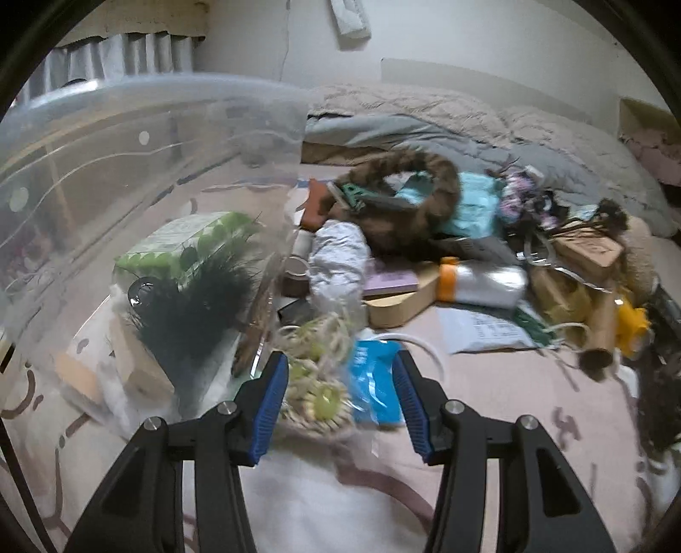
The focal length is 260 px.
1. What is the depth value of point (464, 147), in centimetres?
58.6 centimetres
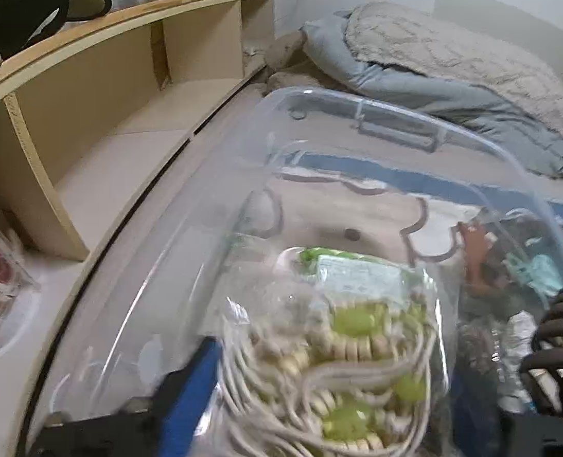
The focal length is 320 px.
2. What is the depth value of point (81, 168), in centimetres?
56.8 centimetres
